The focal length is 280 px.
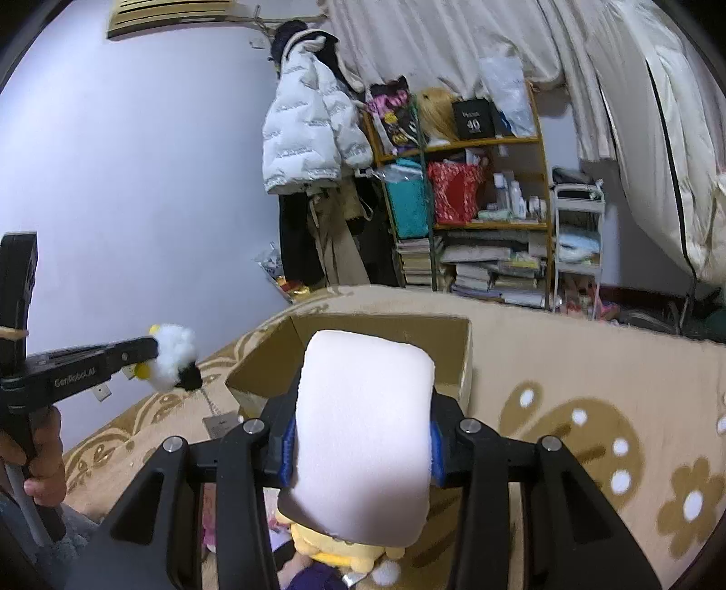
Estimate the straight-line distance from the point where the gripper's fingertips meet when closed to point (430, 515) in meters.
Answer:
0.195

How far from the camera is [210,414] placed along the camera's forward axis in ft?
1.269

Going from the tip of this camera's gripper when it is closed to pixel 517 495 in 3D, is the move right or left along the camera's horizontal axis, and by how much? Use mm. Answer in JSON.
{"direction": "right", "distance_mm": 134}

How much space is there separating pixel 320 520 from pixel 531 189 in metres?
1.275

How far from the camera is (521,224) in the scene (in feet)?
2.941

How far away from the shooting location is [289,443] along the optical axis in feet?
0.240

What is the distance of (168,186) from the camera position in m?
0.971

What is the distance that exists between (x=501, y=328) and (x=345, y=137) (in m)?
0.923

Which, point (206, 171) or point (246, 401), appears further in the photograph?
point (206, 171)

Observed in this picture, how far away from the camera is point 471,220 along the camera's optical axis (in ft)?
3.364

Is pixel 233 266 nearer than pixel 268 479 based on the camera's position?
No

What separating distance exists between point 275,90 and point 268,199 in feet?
2.284

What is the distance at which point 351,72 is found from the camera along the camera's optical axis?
1.045 m

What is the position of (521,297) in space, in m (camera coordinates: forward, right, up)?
(1.025, 0.656, 0.017)

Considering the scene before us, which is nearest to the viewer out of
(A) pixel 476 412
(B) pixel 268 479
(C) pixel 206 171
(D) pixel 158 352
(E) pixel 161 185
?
(B) pixel 268 479

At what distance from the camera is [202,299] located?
1.188m

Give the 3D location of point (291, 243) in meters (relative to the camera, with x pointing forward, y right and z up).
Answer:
(1.222, -0.317, 0.262)

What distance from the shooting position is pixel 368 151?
1.046 meters

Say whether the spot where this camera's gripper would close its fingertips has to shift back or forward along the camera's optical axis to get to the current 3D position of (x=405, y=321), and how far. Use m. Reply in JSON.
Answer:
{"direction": "forward", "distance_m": 0.187}

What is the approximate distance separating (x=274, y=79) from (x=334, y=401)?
1.813 m

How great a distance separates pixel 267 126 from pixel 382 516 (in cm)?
119.0

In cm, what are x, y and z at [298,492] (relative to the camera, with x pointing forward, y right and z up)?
(6.6, -1.8, -5.6)

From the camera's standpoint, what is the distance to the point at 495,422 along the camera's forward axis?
275 mm

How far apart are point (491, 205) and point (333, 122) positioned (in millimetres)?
735

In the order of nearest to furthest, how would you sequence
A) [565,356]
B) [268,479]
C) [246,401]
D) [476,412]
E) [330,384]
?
[268,479] < [330,384] < [246,401] < [476,412] < [565,356]

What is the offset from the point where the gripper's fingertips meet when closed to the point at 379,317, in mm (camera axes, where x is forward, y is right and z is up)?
(198, 19, 18)

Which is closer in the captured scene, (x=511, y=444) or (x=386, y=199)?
(x=511, y=444)
